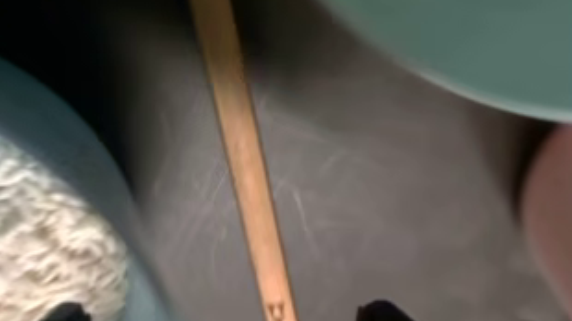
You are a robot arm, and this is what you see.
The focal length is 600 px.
Query: Is distance camera to the surface at <371, 262> smaller than 12 inches? (yes/no)
Result: yes
Query: Is distance camera to the surface at <285, 85> smaller than 5.9 inches? (yes/no)
Result: yes
Query: Is distance camera to the surface at <48, 198> smaller than 6.5 inches? (yes/no)
Result: yes
Query: Is distance camera to the surface at <119, 309> smaller than 2 inches? (yes/no)
Result: no
Query: Is distance camera to the surface at <11, 257> smaller than 2.3 inches? (yes/no)
Result: no
Query: Is distance camera to the surface at <235, 122> smaller than 3 inches? (yes/no)
Result: no
